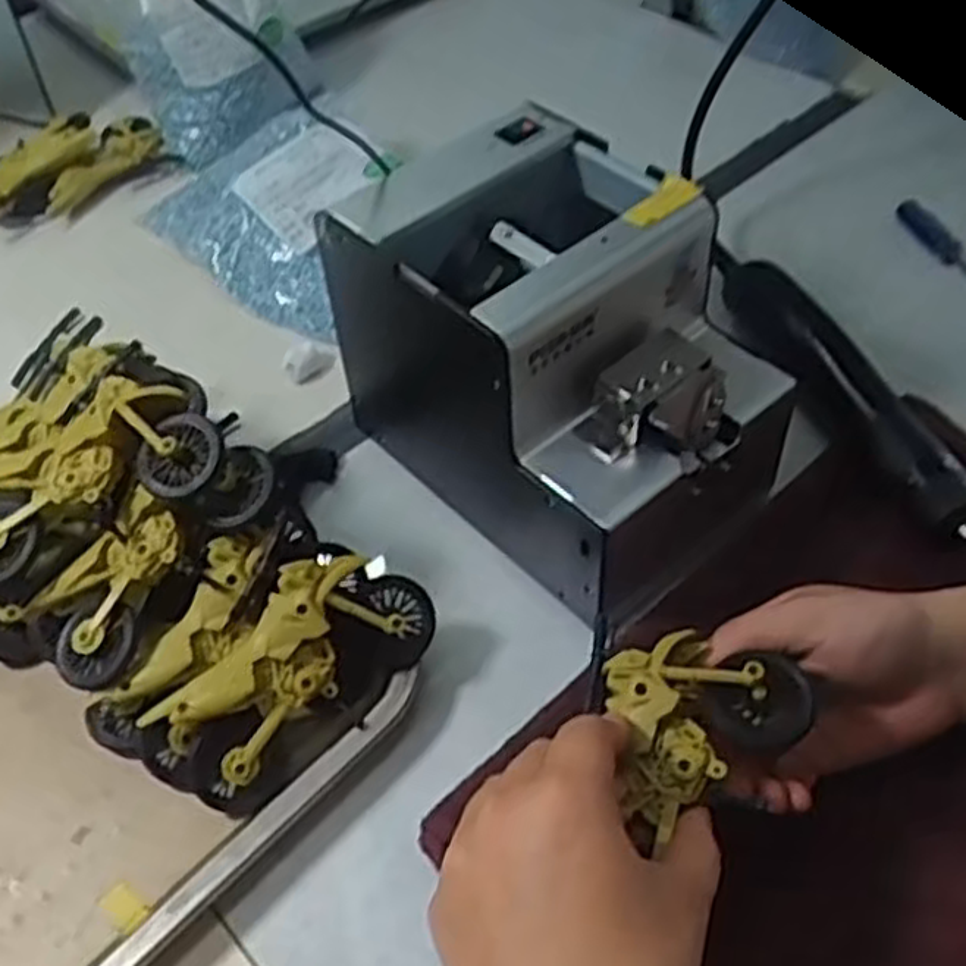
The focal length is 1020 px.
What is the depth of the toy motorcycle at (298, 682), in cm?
41.9
